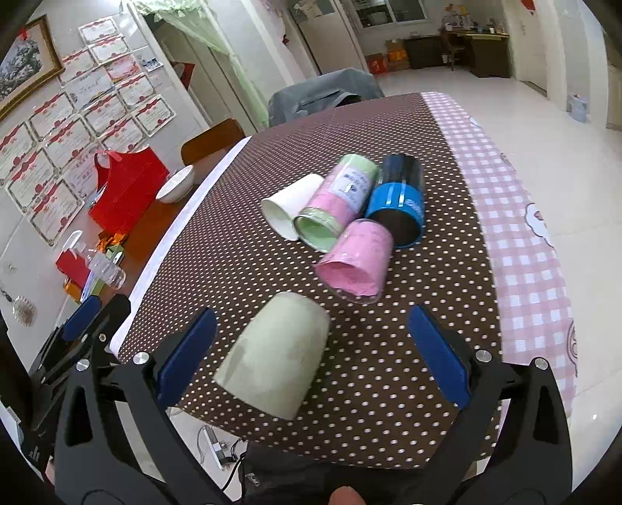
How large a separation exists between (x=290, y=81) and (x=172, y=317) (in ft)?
7.85

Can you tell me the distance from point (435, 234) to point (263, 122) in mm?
2491

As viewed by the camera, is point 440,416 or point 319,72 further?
point 319,72

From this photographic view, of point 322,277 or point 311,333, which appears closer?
point 311,333

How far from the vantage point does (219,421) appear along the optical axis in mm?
198

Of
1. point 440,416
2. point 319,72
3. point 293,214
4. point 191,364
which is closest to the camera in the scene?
point 191,364

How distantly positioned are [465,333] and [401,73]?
4.58 m

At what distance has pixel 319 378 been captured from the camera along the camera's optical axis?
206 millimetres

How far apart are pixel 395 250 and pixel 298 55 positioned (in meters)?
3.13

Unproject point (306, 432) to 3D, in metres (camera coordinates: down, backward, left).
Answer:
(0.179, -0.169, 0.005)

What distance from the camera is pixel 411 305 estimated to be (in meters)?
0.22

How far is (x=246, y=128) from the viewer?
2.34 metres

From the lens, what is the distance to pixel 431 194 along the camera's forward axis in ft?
1.00

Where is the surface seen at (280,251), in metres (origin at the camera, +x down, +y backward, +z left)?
(0.018, -0.348, 0.047)

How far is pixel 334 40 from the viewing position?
2.66 meters

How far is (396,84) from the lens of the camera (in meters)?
2.87

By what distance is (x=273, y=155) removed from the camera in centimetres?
60.3

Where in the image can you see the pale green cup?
(274,356)
